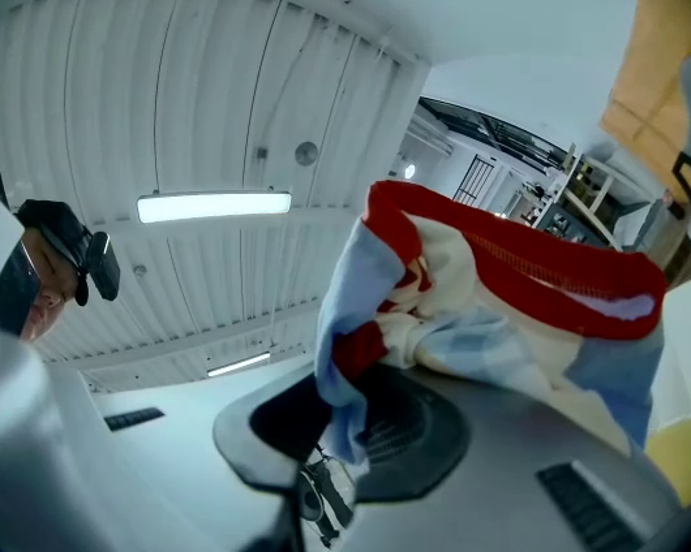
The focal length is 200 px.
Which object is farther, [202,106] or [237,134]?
[237,134]

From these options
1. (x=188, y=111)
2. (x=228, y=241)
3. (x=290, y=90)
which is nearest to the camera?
(x=188, y=111)

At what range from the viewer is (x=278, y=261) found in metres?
2.07

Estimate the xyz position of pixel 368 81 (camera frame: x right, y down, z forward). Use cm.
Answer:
(19.1, -162.3, 120.2)

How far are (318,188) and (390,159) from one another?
2.392 feet

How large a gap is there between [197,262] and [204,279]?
0.22 m

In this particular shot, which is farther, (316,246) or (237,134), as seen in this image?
(316,246)

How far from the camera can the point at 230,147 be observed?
1.09m

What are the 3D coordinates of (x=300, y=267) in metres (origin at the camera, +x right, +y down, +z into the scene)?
(-0.543, -0.099, 2.334)

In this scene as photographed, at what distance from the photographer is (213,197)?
101.6 centimetres

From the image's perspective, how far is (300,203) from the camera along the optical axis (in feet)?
5.71

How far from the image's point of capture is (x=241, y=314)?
2.30m

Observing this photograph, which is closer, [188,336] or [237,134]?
[237,134]

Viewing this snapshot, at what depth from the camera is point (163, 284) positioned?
1.44 m

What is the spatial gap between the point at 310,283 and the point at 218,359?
1932mm

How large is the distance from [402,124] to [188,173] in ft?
5.88

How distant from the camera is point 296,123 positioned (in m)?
1.21

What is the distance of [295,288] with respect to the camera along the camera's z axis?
2546 millimetres

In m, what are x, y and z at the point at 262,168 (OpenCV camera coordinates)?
(-0.643, -0.825, 1.325)

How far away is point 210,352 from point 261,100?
3.04 meters

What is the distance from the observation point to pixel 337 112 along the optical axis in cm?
129.9

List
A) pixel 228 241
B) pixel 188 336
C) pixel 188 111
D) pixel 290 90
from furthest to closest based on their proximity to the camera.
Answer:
pixel 188 336
pixel 228 241
pixel 290 90
pixel 188 111

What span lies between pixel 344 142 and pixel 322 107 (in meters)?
0.38
